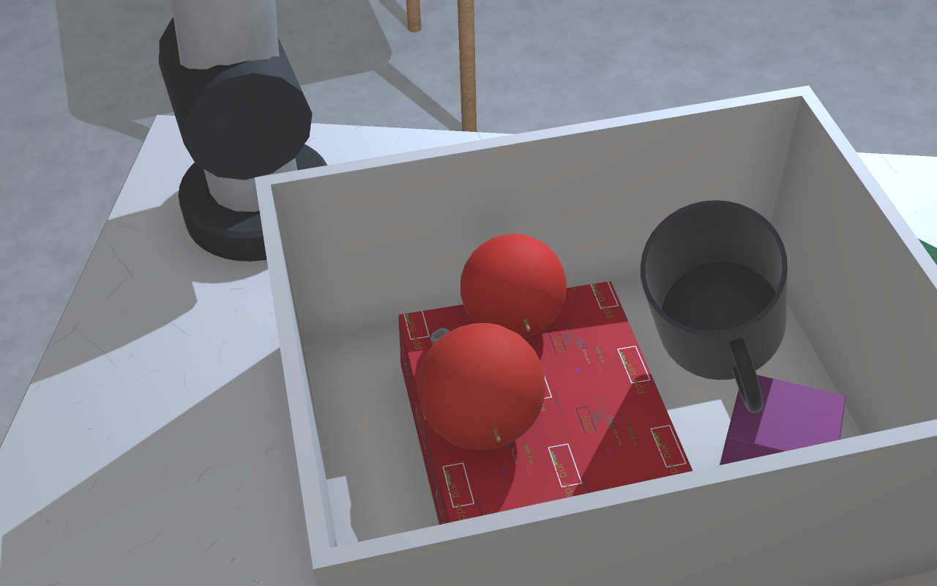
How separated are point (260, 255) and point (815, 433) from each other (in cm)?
46.7

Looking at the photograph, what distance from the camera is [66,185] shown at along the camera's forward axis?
2.065 metres

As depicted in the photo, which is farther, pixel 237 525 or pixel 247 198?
pixel 247 198

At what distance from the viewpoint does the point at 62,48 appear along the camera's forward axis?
7.730 feet

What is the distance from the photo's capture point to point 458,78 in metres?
2.255

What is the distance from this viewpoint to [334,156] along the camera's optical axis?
102.9 cm

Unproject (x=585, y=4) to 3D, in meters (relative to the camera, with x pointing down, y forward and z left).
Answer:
(-0.623, 2.422, -0.254)

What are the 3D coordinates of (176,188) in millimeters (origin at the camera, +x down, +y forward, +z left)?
(-93, 1004, 261)

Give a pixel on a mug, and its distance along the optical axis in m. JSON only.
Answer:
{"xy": [718, 291], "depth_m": 0.755}

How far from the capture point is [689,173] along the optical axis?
0.833 m

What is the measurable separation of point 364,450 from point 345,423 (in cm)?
2.9

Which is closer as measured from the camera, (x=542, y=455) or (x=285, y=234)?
(x=542, y=455)

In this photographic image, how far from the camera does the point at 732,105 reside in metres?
0.796

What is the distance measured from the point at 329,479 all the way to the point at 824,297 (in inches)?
15.10

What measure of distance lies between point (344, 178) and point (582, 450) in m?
0.242

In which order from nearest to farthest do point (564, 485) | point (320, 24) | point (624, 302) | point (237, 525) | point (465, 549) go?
1. point (465, 549)
2. point (564, 485)
3. point (237, 525)
4. point (624, 302)
5. point (320, 24)

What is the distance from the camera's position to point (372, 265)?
2.715ft

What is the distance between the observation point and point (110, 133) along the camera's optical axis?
2.164 metres
